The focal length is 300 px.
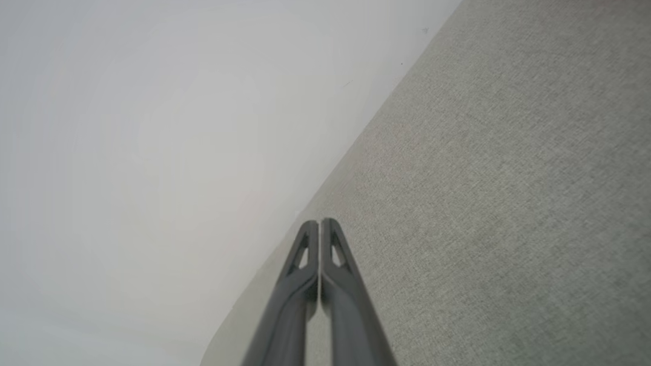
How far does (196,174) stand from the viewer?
566 millimetres

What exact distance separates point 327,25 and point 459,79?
0.318m

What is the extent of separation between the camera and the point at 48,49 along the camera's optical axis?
43.2 cm

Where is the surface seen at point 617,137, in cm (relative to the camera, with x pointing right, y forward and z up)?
(14.2, 14.5, 2.2)

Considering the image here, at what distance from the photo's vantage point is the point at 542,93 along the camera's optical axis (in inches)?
7.53

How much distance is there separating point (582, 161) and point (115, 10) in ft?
1.940

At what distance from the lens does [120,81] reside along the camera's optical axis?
475 millimetres

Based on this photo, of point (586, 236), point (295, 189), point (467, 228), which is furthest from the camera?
point (295, 189)

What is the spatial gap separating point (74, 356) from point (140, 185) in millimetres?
591

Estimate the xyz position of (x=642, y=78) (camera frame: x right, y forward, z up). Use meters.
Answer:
(0.157, 0.145, 0.052)

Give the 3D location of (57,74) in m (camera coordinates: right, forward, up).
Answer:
(-0.436, 0.452, 0.176)

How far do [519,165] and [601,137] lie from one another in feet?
0.133

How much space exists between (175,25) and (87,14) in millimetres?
128

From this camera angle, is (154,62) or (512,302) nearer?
(512,302)

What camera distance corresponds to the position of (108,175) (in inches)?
21.37

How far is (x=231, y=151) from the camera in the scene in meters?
0.557

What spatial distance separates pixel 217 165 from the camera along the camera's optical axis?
1.852 ft

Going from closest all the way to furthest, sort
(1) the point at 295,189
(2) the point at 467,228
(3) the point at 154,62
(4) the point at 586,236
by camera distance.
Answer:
(4) the point at 586,236 < (2) the point at 467,228 < (3) the point at 154,62 < (1) the point at 295,189

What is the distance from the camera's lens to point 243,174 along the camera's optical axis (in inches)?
22.87

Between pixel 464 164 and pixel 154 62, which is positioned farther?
pixel 154 62

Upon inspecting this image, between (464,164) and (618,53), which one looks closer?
(618,53)

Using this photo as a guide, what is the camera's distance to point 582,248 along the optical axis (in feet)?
0.456

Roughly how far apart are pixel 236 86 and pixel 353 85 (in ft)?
0.706
